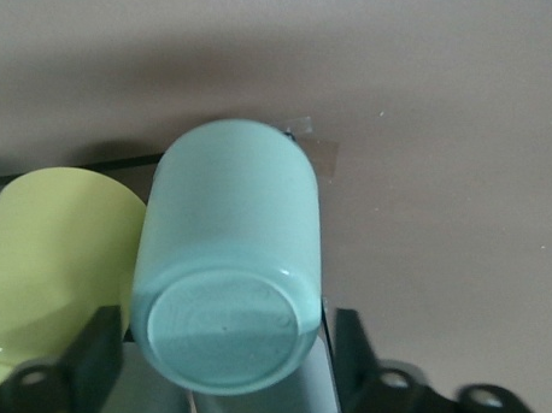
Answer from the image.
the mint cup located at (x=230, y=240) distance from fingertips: 0.045 meters
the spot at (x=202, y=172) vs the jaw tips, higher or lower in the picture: higher
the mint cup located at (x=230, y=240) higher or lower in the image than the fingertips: higher
